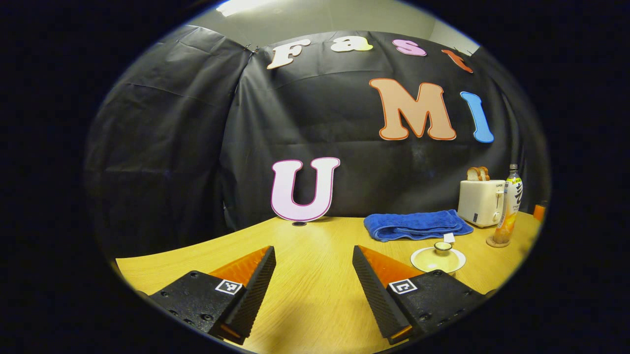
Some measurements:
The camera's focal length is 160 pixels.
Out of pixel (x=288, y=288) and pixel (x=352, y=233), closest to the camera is pixel (x=288, y=288).
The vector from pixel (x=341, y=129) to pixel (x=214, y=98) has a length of 28.6 inches.
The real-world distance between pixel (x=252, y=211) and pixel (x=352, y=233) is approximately 20.1 inches.
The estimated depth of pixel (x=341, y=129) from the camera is 26.0 inches.
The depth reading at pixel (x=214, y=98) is 24.8 inches.
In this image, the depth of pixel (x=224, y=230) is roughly 28.9 inches.
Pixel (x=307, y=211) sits 25.4 inches from the camera.
